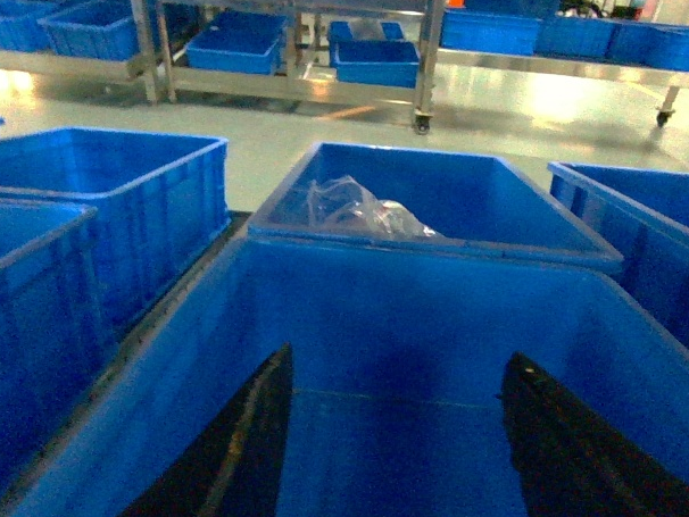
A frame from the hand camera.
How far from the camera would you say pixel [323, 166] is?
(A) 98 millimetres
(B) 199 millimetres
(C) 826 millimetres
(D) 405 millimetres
(C) 826 millimetres

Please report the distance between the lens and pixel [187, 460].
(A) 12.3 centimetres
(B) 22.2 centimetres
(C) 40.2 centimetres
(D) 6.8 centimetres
(D) 6.8 centimetres

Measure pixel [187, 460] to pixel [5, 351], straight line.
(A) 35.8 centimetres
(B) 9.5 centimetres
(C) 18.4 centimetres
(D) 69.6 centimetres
(A) 35.8 centimetres

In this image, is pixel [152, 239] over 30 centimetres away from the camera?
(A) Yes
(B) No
(A) Yes

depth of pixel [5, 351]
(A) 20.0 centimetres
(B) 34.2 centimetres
(B) 34.2 centimetres

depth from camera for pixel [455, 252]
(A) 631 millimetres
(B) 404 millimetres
(B) 404 millimetres

